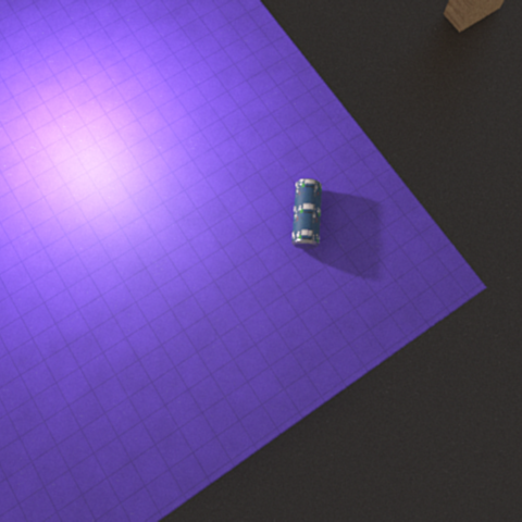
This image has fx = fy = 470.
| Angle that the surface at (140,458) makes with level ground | 0 degrees |
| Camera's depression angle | 75 degrees |
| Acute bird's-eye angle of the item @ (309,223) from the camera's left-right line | 85 degrees |
